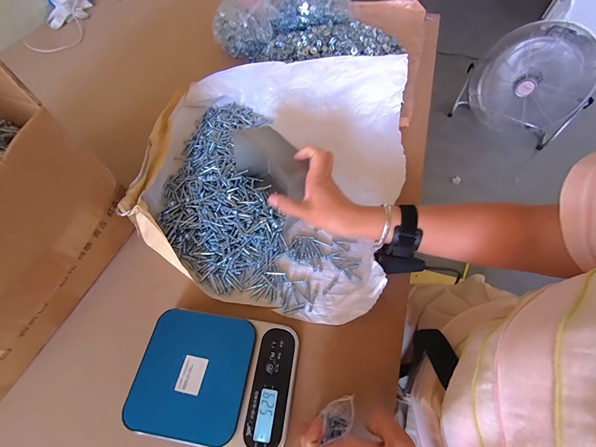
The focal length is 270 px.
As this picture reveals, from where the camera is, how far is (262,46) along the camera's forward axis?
69.8 cm

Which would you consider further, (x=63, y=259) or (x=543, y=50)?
(x=543, y=50)

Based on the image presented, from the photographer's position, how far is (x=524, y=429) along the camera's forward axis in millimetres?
197

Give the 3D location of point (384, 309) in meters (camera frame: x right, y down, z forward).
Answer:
(0.128, 0.126, 0.398)

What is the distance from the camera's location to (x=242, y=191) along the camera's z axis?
49.4 centimetres

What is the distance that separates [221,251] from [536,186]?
1692 millimetres

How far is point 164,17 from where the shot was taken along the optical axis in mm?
837

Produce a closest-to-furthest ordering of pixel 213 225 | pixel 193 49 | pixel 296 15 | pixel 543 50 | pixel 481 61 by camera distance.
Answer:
1. pixel 213 225
2. pixel 296 15
3. pixel 193 49
4. pixel 543 50
5. pixel 481 61

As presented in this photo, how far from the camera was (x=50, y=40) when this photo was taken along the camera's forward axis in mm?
856

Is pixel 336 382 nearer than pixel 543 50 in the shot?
Yes

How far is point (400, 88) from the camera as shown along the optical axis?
52.7 cm

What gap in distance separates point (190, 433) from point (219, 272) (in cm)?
20.7

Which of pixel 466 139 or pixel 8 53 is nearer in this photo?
pixel 8 53

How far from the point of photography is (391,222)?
14.30 inches

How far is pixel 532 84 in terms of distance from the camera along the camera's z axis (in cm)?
125.1

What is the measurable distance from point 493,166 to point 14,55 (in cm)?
198.2

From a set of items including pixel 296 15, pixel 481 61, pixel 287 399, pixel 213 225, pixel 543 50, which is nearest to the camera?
pixel 287 399

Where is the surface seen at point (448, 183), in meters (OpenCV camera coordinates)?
(0.730, -0.191, 1.309)

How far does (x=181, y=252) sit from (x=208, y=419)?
0.242m

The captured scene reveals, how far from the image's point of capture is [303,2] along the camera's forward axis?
0.676m

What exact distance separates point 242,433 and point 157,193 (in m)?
0.414

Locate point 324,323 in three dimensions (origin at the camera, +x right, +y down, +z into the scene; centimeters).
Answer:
(3.8, 14.5, 39.4)

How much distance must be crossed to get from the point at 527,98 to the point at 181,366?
5.846 ft
